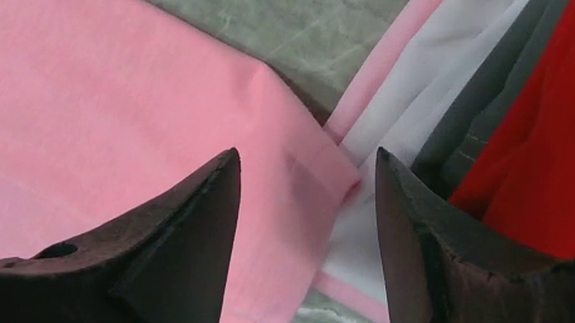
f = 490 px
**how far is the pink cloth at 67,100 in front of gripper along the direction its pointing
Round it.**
5cm

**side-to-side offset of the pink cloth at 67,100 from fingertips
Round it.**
10cm left

